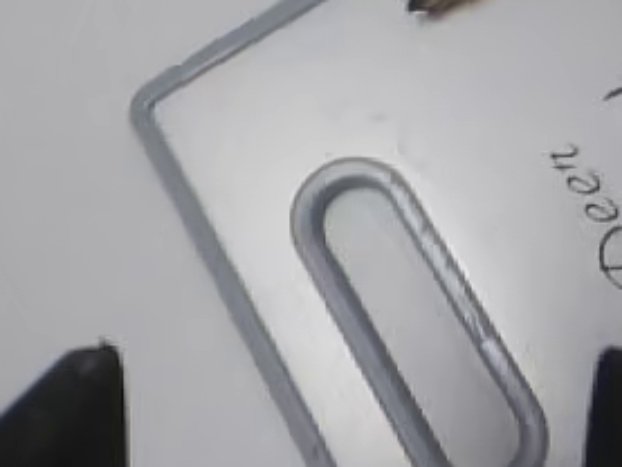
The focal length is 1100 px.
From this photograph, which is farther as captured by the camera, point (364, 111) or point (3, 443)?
point (364, 111)

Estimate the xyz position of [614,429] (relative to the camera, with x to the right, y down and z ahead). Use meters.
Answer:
(0.029, 0.019, 0.108)

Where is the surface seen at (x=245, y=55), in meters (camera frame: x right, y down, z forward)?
(-0.021, -0.058, 0.357)

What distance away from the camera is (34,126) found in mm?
373

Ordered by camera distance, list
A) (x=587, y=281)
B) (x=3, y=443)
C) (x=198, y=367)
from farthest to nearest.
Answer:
1. (x=198, y=367)
2. (x=587, y=281)
3. (x=3, y=443)

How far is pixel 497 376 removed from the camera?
1.075ft

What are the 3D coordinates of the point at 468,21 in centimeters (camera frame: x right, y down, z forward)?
(5.0, -6.7, 34.3)

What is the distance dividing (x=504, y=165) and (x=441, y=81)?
3.3 cm

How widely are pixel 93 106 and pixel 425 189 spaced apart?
11.7cm

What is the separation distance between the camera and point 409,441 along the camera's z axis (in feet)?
1.079

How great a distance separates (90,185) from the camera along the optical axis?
36.6 cm

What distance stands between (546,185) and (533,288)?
3.1 centimetres

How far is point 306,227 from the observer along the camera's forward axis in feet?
1.128

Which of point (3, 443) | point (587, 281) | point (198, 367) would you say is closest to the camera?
point (3, 443)

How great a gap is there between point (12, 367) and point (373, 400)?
0.118 meters

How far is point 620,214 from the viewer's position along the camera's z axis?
0.326 metres

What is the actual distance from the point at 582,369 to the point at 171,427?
12.6cm

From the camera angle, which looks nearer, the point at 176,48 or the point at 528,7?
the point at 528,7

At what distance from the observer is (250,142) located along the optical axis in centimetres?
35.2

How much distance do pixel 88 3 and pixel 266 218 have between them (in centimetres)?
10.1

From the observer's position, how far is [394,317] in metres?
0.339

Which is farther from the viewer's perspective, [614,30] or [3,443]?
[614,30]

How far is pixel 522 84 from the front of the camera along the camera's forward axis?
1.107ft
